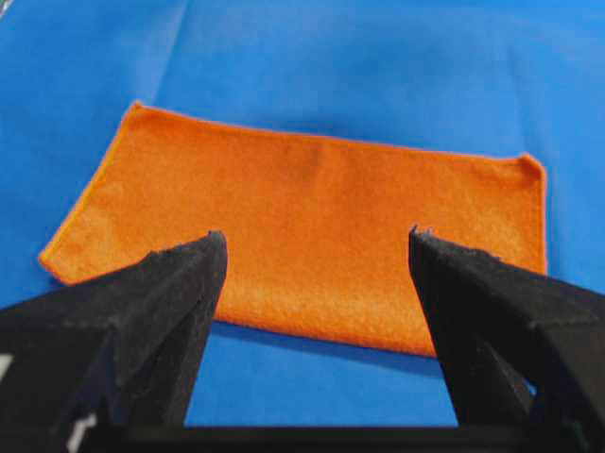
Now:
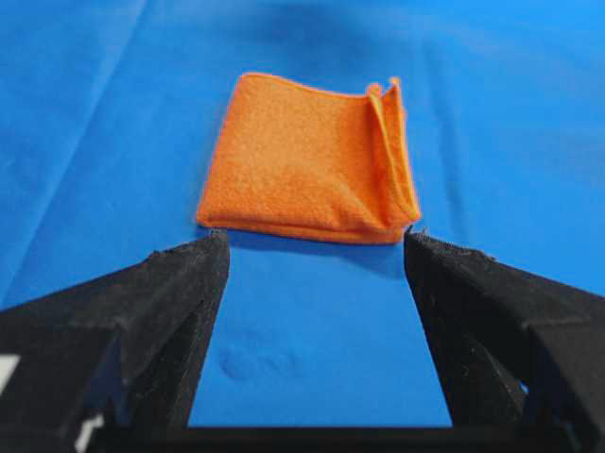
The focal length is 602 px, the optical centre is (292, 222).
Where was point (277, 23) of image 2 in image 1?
[330, 40]
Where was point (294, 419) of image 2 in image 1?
out of view
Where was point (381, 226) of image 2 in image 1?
hidden
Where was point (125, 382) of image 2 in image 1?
on the gripper
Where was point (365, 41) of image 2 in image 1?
[435, 58]
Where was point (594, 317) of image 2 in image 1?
on the gripper
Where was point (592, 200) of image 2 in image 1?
out of view
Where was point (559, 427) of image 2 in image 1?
on the gripper
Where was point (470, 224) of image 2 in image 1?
hidden
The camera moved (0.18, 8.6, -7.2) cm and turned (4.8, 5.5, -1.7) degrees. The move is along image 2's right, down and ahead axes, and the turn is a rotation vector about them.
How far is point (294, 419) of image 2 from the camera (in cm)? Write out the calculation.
Match in image 1: out of view, so can't triangulate
Estimated depth ≈ 32.2 cm
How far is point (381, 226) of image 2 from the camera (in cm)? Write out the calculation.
Match in image 1: hidden, so can't triangulate
Estimated depth ≈ 38.8 cm
